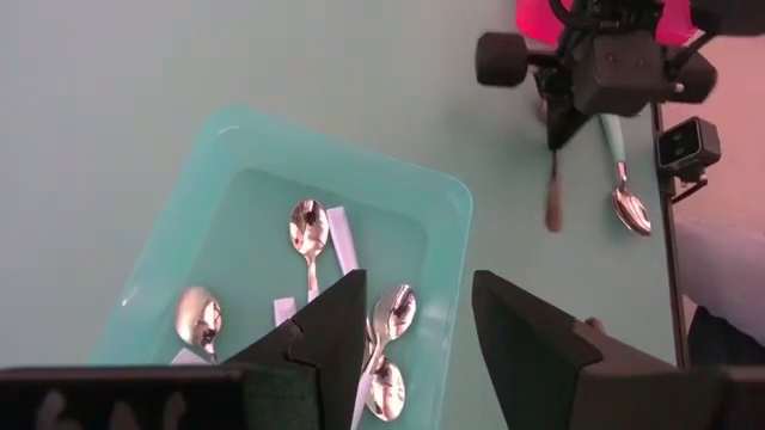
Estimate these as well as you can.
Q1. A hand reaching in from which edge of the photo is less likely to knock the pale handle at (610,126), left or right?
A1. Left.

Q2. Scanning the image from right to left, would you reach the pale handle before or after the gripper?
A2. Before.

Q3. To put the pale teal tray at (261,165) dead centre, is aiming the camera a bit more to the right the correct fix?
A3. No.

